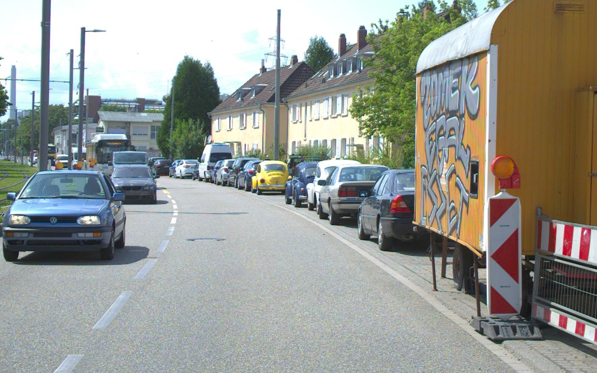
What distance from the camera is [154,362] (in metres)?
8.79

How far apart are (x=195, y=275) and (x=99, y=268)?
5.31 feet

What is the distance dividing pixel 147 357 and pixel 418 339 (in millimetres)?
2404

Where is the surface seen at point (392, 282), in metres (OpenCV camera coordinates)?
(1.17, 1.19, 14.46)

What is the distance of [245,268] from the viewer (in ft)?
53.2

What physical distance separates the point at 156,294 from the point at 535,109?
500 centimetres

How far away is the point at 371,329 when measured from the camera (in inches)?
414

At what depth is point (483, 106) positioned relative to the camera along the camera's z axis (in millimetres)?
10663

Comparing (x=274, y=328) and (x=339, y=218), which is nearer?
(x=274, y=328)

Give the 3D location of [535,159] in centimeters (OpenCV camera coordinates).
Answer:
(209, -24, 1024)

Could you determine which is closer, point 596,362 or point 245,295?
point 596,362

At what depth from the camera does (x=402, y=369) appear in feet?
28.2

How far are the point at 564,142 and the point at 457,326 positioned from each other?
77.6 inches

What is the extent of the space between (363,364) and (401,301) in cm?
386

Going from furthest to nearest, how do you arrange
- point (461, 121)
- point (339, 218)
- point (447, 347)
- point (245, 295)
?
point (339, 218), point (245, 295), point (461, 121), point (447, 347)

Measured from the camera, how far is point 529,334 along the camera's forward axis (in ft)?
32.9

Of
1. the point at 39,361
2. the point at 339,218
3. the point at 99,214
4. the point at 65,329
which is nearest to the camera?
the point at 39,361

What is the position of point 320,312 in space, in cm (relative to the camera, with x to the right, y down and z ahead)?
(22, 127, 1173)

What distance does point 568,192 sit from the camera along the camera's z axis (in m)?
10.3

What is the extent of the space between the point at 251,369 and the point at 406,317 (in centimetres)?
312

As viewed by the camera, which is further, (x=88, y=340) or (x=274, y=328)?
(x=274, y=328)

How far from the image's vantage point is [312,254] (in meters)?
18.7

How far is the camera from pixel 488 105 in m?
10.5
